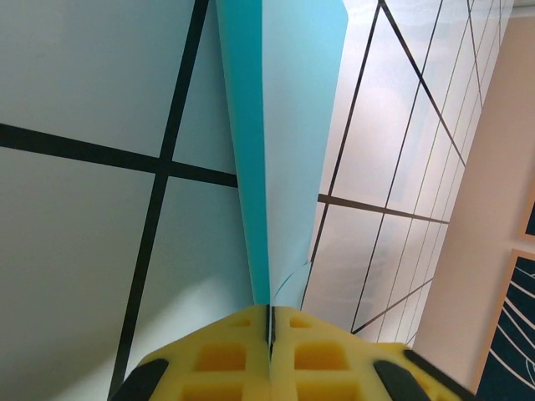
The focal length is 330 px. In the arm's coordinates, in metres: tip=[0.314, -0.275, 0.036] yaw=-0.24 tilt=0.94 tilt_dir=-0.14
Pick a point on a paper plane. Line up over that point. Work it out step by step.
Paper plane: at (284, 126)
Going straight down, the gripper lands at: (204, 288)
Offset right in the picture ≈ 0.041 m
Offset up in the picture ≈ 0.048 m
Picture right, in the arm's axes = (cos(yaw), sin(yaw)) = (cos(-0.24), sin(-0.24)) = (0.971, -0.238)
Picture up, in the arm's axes = (-sin(yaw), cos(yaw)) = (0.238, 0.971)
Move = offset right × picture right + offset up × picture up = 0.041 × (0.971, -0.238) + 0.048 × (0.238, 0.971) = (0.051, 0.037) m
Target = tip + move = (0.314, -0.275) + (0.051, 0.037) = (0.365, -0.238) m
Distance to move = √(0.051² + 0.037²) = 0.063 m
Lined up before the move (within 0.02 m)? 0.063 ≥ 0.02, so no
